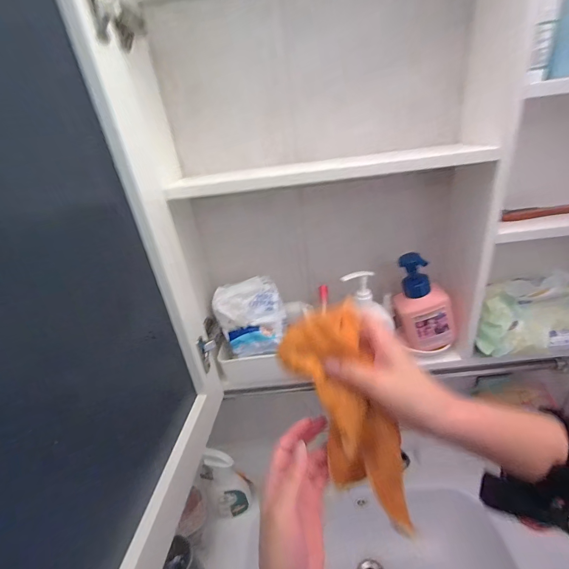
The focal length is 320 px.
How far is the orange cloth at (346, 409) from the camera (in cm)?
31.7
